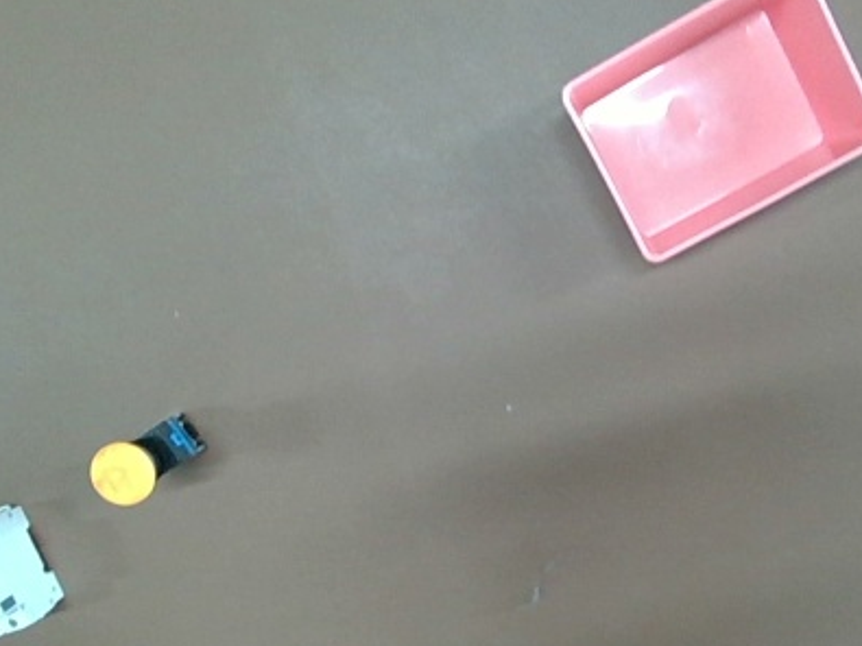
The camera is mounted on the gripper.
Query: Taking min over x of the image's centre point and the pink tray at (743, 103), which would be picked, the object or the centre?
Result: the centre
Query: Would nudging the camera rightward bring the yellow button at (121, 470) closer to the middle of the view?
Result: no
